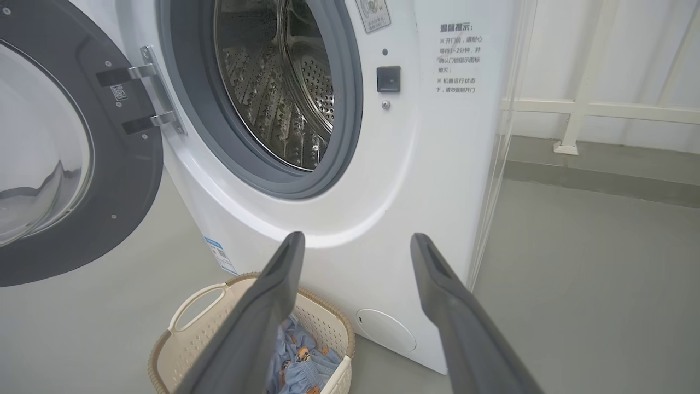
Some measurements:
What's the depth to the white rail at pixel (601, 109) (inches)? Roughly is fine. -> 34
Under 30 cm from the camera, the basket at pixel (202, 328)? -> Nope
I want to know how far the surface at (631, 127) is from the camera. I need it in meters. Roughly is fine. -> 0.92
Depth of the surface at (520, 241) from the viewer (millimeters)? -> 715
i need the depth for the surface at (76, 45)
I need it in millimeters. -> 353
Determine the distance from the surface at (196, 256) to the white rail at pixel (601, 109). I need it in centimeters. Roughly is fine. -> 140
